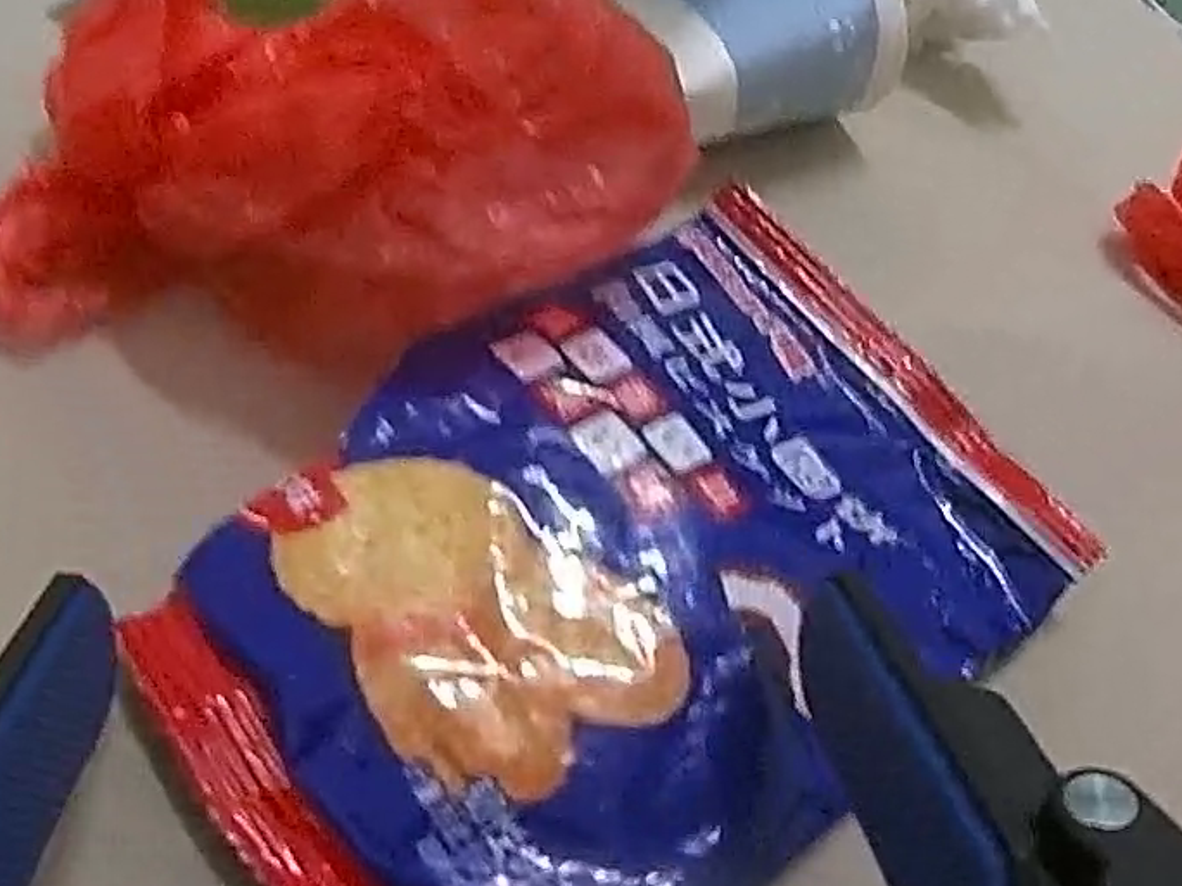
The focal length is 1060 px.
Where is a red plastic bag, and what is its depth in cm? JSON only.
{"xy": [458, 135], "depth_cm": 14.3}
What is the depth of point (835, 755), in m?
0.101
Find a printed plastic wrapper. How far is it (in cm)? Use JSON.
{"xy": [477, 696], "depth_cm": 11.9}
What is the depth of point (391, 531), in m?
0.134
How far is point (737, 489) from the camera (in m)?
0.144
